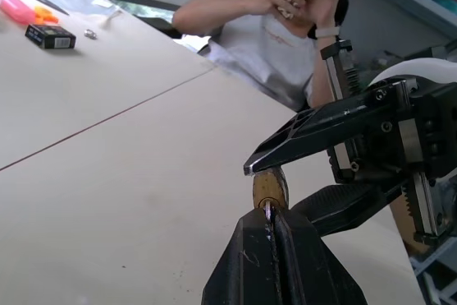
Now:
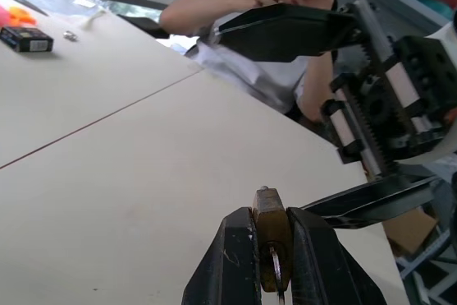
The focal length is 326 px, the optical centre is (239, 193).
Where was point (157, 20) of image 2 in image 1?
[170, 20]
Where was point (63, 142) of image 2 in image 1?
[88, 132]
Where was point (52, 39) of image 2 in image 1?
[74, 37]
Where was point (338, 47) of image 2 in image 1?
moved
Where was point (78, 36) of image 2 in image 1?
[97, 34]
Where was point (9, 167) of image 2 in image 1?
[40, 153]
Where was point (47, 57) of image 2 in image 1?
[69, 53]
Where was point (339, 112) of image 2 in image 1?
moved
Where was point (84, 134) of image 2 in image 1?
[107, 125]
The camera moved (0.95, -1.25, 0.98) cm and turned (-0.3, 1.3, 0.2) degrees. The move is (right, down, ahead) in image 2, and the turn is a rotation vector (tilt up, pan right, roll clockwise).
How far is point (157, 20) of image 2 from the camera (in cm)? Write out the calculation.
Same point in image 1: (170, 20)
Lens distortion: small
Without the rotation = (170, 20) rotated by (0.3, -1.3, -0.2) degrees = (161, 17)
Parallax in x = 161 − 157 = 4 px, too small to triangulate
Estimated depth ≈ 89.2 cm
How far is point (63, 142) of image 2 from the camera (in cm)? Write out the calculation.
Same point in image 1: (88, 132)
Lens distortion: small
Without the rotation = (88, 132) rotated by (0.3, -1.3, -0.2) degrees = (79, 130)
Parallax in x = 79 − 63 = 16 px
Pixels from centre = 79 − 239 = -160 px
Depth = (focal length × move right − pixels from centre × move ahead) ÷ parallax = (326 × 0.95 − (-160) × 0.98) ÷ 16 = (309.7 − (-156.8)) ÷ 16 = 466.5 ÷ 16 = 29.2 cm
